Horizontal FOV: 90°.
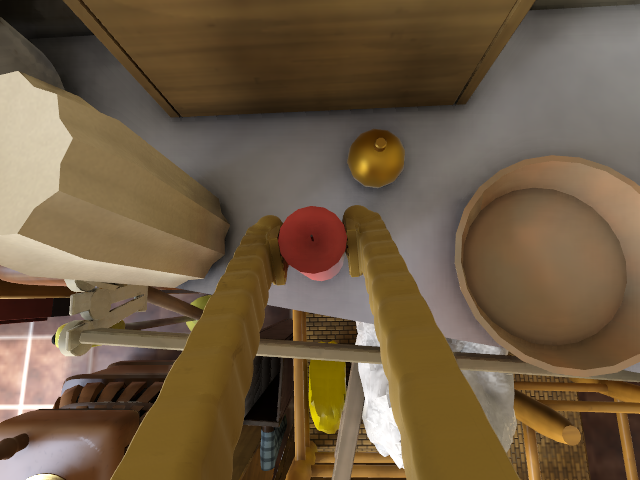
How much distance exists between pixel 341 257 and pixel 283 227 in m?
0.04

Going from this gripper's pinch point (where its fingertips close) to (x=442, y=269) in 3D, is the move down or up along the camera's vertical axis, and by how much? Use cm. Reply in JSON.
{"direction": "down", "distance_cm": 2.7}

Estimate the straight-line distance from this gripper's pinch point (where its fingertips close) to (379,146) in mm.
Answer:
92

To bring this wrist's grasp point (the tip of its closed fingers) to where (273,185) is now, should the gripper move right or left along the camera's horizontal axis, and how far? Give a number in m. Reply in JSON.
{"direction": "left", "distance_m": 0.042}

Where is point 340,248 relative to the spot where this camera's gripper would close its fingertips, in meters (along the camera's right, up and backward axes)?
(0.016, -0.005, 0.041)

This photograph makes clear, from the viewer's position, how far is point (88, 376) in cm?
123.8

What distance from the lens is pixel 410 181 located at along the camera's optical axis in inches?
12.15

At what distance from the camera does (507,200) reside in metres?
0.30

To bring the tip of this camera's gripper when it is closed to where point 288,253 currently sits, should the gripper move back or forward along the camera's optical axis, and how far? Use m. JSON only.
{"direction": "back", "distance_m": 0.040}

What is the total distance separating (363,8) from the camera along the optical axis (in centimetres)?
21.0

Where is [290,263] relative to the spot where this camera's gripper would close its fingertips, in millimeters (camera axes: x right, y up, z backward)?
(-14, -14, 40)

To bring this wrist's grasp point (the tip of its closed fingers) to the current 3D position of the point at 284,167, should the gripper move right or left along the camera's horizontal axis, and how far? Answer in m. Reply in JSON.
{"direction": "left", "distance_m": 0.032}

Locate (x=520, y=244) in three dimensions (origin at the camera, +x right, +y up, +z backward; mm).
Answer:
(180, -4, -288)

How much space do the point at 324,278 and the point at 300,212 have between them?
0.08 m

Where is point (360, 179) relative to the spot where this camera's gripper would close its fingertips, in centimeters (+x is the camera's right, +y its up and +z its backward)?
(3.9, 5.3, -4.9)

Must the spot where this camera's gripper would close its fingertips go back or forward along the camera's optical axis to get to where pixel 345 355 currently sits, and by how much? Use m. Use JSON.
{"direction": "forward", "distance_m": 0.064}

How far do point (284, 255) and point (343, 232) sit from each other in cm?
3.8

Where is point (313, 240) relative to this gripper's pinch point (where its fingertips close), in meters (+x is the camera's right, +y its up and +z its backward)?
(-0.001, -0.001, 0.036)

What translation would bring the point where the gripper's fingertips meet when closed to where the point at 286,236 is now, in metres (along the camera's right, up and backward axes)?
(-0.017, 0.002, 0.038)

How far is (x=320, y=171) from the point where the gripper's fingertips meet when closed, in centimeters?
10.5
